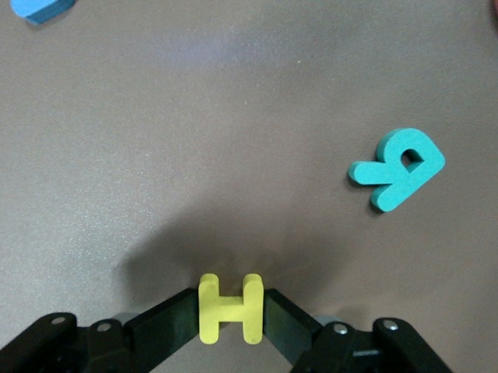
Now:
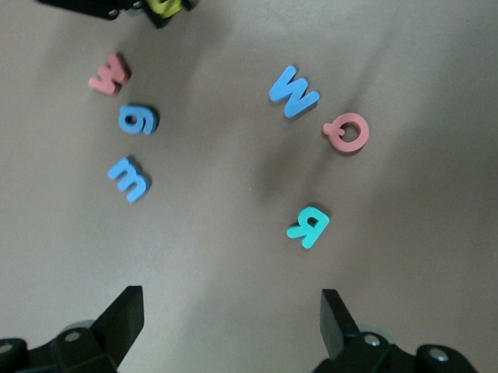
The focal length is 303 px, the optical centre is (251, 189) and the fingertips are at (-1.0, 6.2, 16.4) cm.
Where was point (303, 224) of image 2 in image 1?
[392, 161]
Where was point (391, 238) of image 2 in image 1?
out of view
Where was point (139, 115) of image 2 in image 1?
out of view
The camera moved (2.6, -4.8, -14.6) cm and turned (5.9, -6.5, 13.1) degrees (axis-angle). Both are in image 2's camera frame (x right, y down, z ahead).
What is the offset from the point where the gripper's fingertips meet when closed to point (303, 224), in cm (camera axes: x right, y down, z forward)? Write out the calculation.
Match in image 1: (392, 161)
Lens distortion: small
Corrected for the turn = (392, 161) rotated by (-5.9, 6.5, -13.1) degrees = (427, 154)
Disparity in x = 427 − 303 = 124 px
Pixels from centre = 427 − 251 = 176 px
Depth = (focal length × move right − pixels from centre × move ahead) / disparity = (303 × 2.6 − 176 × (-14.6)) / 124 = (787.8 − (-2569.6)) / 124 = 3357.4 / 124 = 27.1 cm
Right of the camera = (x − centre x) × depth / focal length = (303 − 251) × 27.1 / 303 = 4.7 cm
Down from the camera = (y − centre y) × depth / focal length = (224 − 189) × 27.1 / 303 = 3.1 cm
From the fingertips = (right, down, depth) − fingertips = (4.7, 3.1, 27.1) − (-1.0, 6.2, 16.4) = (5.7, -3.1, 10.7) cm
Is that point where the fingertips would close? no
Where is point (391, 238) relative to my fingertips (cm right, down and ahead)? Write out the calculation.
Match in image 1: out of view, so can't triangulate
Depth by eye ≈ 26.6 cm
Right of the camera = (x − centre x) × depth / focal length = (391 − 251) × 26.6 / 303 = 12.3 cm
Down from the camera = (y − centre y) × depth / focal length = (238 − 189) × 26.6 / 303 = 4.3 cm
From the fingertips = (right, down, depth) − fingertips = (12.3, 4.3, 26.6) − (-1.0, 6.2, 16.4) = (13.3, -1.9, 10.2) cm
Is that point where the fingertips would close? no
